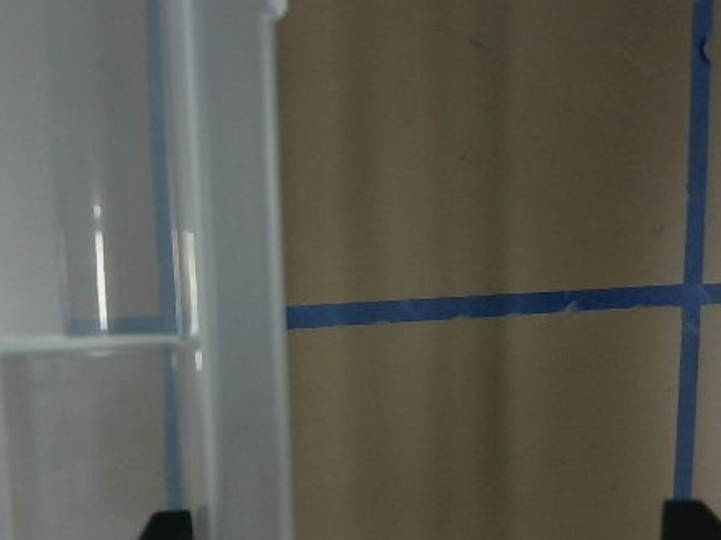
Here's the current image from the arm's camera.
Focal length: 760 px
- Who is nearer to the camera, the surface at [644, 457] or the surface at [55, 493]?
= surface at [55, 493]
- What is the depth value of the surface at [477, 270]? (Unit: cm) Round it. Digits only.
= 34
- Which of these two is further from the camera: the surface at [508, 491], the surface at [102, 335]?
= surface at [508, 491]
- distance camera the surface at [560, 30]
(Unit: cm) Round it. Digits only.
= 33
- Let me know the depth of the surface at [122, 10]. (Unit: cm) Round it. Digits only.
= 29
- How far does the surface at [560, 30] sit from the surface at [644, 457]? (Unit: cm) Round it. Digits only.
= 20
